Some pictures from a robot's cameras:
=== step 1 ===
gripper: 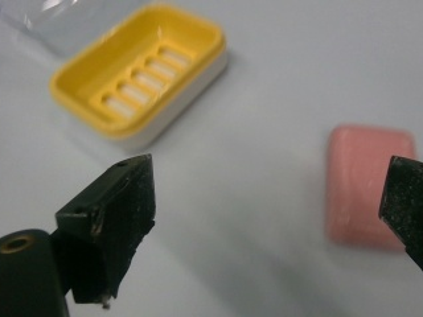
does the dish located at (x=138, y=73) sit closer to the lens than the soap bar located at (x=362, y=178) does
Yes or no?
No.

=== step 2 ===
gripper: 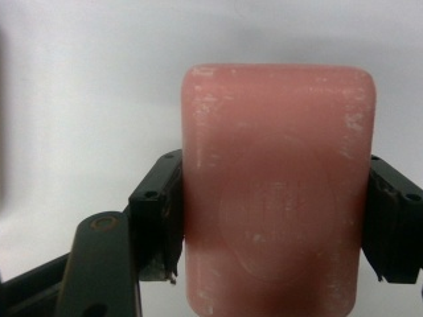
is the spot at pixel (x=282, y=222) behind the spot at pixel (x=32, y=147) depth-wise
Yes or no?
No.

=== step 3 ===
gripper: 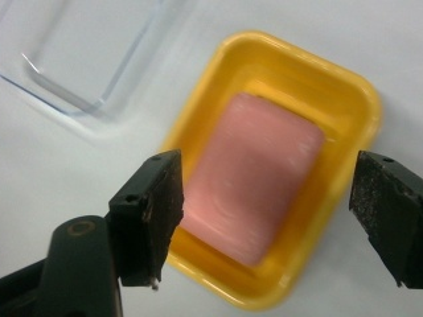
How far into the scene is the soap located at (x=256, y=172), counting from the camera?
137 mm.

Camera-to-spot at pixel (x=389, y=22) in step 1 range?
268 mm.

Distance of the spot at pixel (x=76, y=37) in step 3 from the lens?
218 mm.

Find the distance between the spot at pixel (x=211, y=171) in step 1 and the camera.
215 mm.

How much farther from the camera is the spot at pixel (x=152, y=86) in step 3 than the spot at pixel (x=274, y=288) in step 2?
129 mm.

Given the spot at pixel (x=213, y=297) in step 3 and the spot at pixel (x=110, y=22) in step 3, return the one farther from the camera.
The spot at pixel (x=110, y=22) in step 3.

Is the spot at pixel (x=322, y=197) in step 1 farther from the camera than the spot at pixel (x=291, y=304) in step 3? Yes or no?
Yes.

